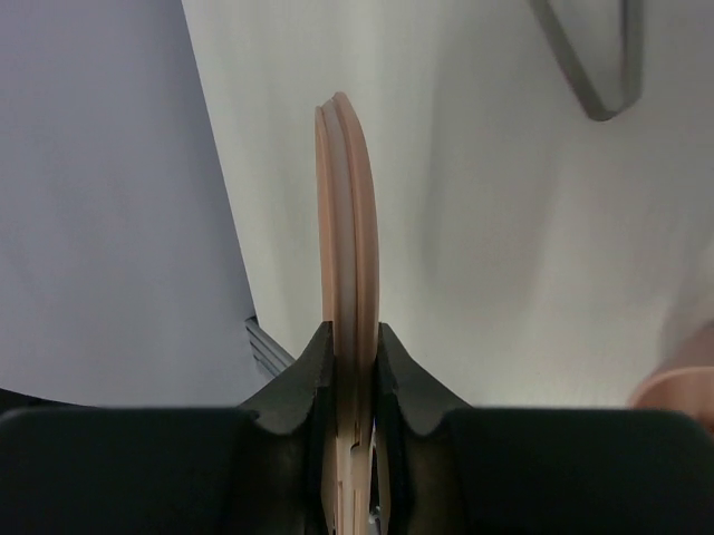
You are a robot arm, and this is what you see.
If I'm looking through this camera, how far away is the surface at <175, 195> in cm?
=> 54.9
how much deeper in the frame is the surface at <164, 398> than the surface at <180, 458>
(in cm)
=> 61.9
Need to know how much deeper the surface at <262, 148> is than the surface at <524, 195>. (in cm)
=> 20.3
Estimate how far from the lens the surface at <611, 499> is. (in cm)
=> 3.0
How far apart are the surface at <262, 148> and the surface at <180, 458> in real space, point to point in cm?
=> 41.4
